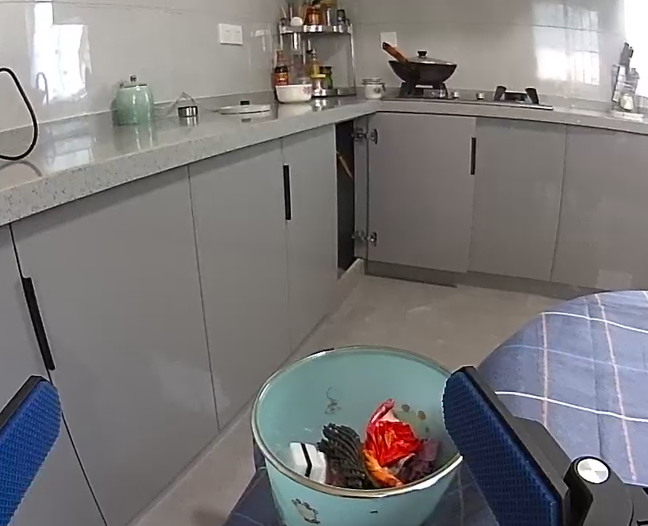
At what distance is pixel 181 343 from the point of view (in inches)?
35.86

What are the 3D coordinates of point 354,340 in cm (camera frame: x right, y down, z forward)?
(11.1, 27.3, 166.8)

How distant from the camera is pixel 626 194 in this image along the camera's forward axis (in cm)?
162.3

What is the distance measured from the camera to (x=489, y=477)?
91 mm

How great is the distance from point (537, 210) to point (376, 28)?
4.094 ft

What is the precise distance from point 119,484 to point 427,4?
2389mm

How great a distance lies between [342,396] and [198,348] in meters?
0.509

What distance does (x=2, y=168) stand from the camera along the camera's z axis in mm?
610

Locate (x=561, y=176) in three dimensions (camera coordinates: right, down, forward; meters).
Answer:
(0.968, -0.330, 1.713)

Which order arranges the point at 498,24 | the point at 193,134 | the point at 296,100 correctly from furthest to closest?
the point at 498,24, the point at 296,100, the point at 193,134

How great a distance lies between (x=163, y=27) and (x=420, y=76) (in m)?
1.099

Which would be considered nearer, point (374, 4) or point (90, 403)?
point (90, 403)

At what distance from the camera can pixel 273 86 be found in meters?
2.222

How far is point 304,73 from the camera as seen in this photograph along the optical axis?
7.642 feet

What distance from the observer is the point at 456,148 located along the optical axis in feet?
6.010

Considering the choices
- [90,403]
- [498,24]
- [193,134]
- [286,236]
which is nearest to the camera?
[90,403]

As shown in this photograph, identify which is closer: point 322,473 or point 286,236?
point 322,473

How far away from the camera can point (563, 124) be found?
163.8 cm

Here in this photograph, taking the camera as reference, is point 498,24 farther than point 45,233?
Yes

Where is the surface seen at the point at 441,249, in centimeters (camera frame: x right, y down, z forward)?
(51.1, -5.6, 201.1)

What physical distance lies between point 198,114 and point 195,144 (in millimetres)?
788

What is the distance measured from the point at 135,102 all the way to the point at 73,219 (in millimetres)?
808

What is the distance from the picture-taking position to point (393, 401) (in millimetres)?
523
